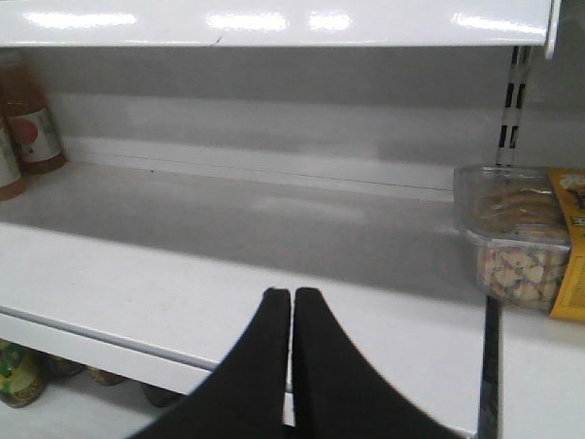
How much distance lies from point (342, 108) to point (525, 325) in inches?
13.37

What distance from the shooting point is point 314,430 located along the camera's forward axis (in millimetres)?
65

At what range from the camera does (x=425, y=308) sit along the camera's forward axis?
0.47m

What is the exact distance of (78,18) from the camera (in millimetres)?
284

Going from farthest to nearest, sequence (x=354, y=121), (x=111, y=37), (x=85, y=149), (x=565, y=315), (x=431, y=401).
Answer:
(x=85, y=149) > (x=354, y=121) > (x=565, y=315) > (x=431, y=401) > (x=111, y=37)

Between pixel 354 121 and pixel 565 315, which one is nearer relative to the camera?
pixel 565 315

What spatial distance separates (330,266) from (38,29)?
35.5cm

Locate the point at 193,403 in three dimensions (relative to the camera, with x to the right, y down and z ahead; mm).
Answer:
(-14, 26, 70)

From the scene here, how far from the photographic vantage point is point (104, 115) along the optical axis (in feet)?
2.64

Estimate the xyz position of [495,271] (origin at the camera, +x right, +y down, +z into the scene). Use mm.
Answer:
(181, 46, 433)

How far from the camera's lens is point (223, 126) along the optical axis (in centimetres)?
71.6

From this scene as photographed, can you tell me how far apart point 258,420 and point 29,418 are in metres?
0.83

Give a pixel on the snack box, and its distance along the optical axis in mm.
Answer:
(528, 242), 395 mm

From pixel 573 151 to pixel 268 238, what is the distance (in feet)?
1.20

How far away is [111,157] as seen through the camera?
848 mm

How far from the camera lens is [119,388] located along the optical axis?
0.77m

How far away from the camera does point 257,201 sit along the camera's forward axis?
0.69m

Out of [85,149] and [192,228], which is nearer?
[192,228]
